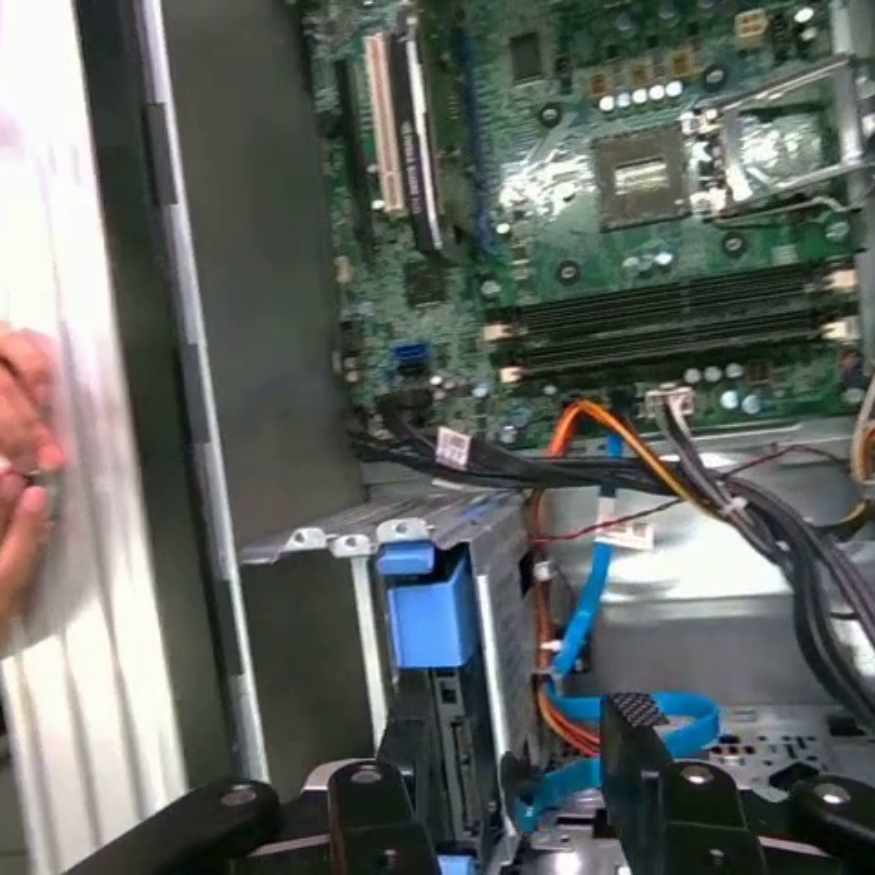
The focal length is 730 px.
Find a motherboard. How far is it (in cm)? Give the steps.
Pixel: (591, 201)
Opposite edges: (332, 224), (861, 220)
Span in the image = sqrt((861 - 332)**2 + (224 - 220)**2) = 529 px
Physical span ~ 25.1 cm
Distance from the camera = focal length * physical span / span in the image = 730 * 25.1 / 529 = 34.6 cm
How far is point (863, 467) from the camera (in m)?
0.30
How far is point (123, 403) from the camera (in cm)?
44.5
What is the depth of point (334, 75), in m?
0.36
